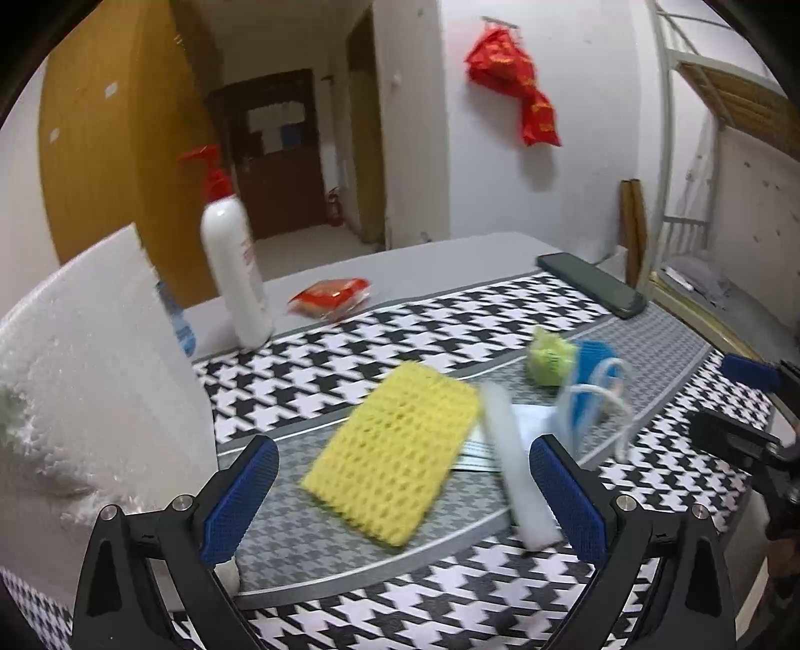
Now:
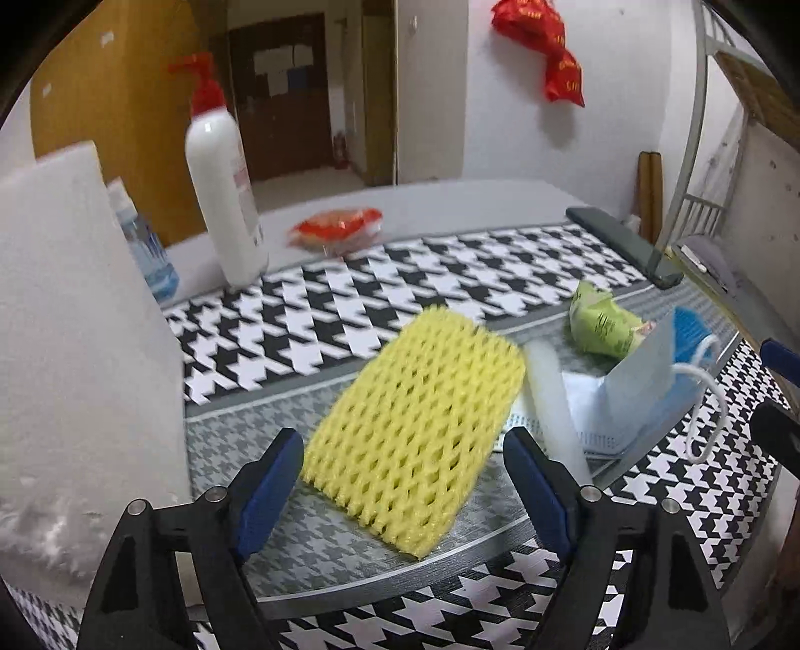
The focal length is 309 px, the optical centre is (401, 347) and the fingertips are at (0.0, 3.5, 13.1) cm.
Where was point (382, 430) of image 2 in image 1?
[366, 455]
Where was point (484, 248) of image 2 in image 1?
[457, 305]
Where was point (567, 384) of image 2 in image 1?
[518, 414]
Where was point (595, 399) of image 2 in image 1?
[545, 423]
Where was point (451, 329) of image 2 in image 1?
[419, 378]
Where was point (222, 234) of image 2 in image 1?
[236, 305]
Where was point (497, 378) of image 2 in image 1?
[454, 413]
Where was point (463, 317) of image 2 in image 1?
[430, 368]
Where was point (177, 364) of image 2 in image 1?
[208, 411]
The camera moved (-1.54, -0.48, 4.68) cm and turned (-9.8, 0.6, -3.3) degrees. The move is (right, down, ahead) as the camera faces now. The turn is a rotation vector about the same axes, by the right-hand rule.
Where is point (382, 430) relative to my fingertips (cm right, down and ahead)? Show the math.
In image 1: (366, 455)
Lens distortion: too large to triangulate
Depth ≈ 12.4 cm
Right of the camera = (x - centre x) * depth / focal length = (382 - 401) * 12.4 / 309 = -0.8 cm
Down from the camera = (y - centre y) * depth / focal length = (430 - 347) * 12.4 / 309 = 3.3 cm
From the fingertips = (right, down, depth) - fingertips = (-0.8, 3.3, 12.4) - (0.0, 3.5, 13.1) = (-0.8, -0.2, -0.7) cm
Would the fingertips close on that exact spot? yes
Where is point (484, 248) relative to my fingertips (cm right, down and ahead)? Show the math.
In image 1: (457, 305)
Lens distortion: too large to triangulate
Depth ≈ 26.4 cm
Right of the camera ≈ 7.6 cm
Down from the camera ≈ -9.1 cm
From the fingertips = (right, down, depth) - fingertips = (7.6, -9.1, 26.4) - (0.0, 3.5, 13.1) = (7.6, -12.6, 13.3) cm
Would the fingertips close on that exact spot? no
